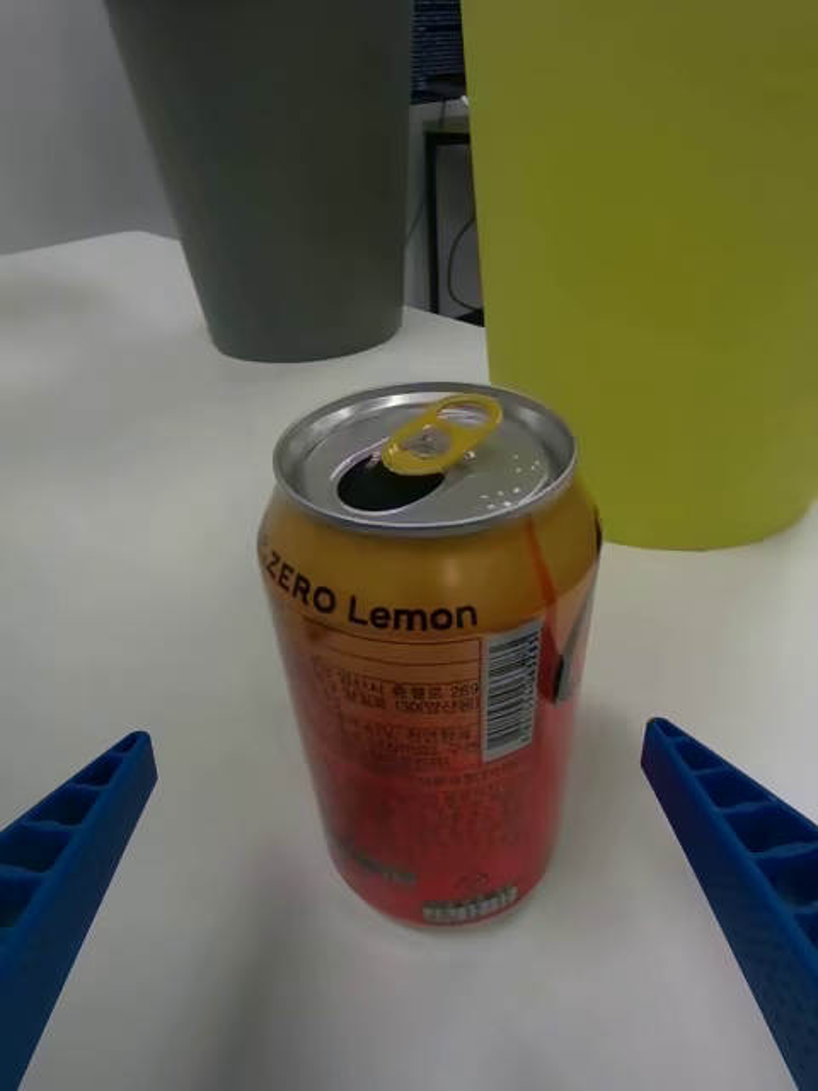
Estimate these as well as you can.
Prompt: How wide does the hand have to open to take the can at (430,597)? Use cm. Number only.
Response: 6.1

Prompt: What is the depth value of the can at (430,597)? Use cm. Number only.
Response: 10.5

